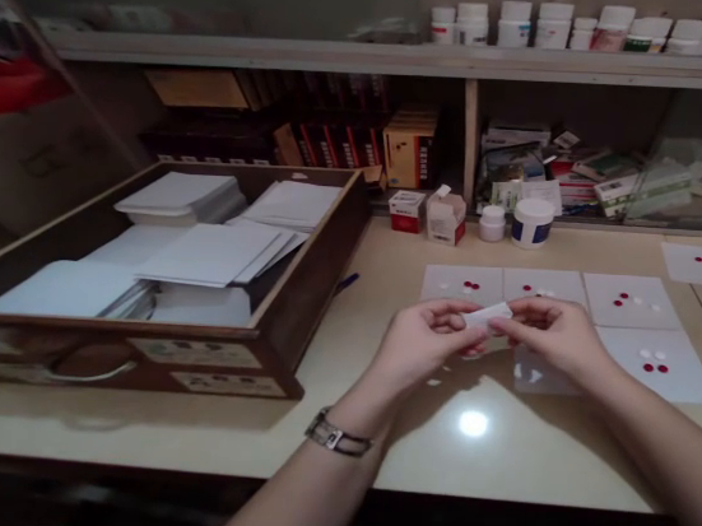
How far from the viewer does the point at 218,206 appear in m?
0.618

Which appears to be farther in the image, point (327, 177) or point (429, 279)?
point (327, 177)

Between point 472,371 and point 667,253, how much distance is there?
1.180ft

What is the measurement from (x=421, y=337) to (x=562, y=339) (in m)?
0.117

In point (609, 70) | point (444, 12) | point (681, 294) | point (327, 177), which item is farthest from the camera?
point (327, 177)

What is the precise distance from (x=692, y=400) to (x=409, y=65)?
540 millimetres

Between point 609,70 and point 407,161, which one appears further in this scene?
point 407,161

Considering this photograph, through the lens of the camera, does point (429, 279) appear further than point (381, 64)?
Yes

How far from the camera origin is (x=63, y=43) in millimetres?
516

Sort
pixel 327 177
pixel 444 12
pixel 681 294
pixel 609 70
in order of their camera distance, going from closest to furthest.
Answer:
pixel 609 70, pixel 444 12, pixel 681 294, pixel 327 177

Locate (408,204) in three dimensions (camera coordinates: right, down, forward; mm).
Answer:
(77, -107, 553)

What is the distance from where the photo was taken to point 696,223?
49.8cm

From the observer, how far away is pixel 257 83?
0.652 m

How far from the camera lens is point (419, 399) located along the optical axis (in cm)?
39.7

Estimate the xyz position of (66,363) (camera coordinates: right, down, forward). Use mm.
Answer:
(-220, 102, 433)

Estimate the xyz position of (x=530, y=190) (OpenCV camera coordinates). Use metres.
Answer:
(0.269, -0.145, 0.563)

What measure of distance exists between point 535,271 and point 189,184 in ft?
1.613

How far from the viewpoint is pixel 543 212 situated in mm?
473

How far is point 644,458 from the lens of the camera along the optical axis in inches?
11.29

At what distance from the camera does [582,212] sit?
1.824 feet

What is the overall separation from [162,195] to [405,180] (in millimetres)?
338

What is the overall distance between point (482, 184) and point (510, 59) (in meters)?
0.290

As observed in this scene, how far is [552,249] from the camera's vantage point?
528 mm
